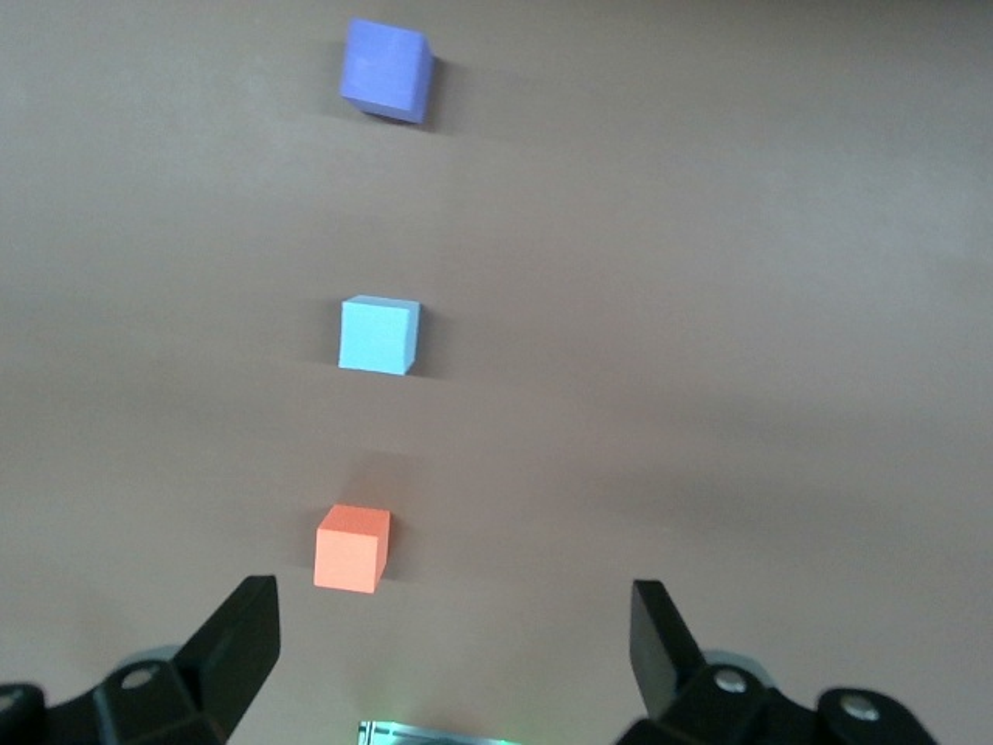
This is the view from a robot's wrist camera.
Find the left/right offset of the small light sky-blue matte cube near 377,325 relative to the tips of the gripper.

9.4 centimetres to the left

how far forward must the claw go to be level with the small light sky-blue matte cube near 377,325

37.9 centimetres

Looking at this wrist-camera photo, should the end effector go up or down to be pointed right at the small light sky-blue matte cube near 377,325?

up

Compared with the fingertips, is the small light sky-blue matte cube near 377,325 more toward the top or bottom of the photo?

top

